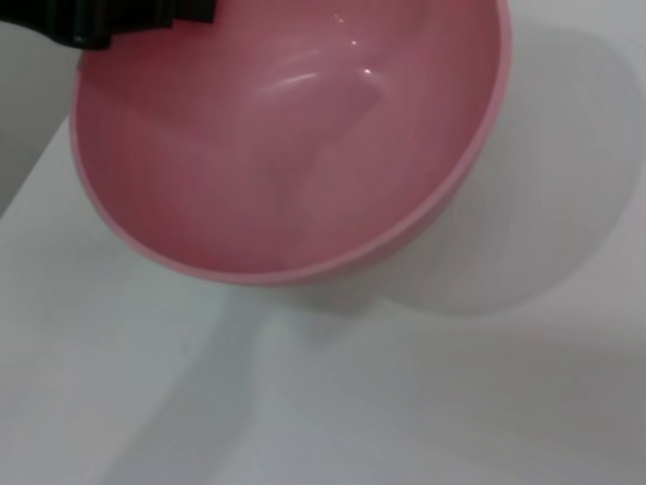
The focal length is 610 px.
Compute the depth of point column 311, row 123 in camera coordinates. Use cm.
30.9 centimeters
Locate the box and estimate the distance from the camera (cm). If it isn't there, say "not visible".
not visible
What's the camera depth reading for the pink bowl at column 293, row 142, in cm? If it isn't there, say "not visible".
30.9 centimeters
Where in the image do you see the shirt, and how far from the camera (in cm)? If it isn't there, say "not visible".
not visible
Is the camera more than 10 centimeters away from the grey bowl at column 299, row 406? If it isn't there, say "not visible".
not visible
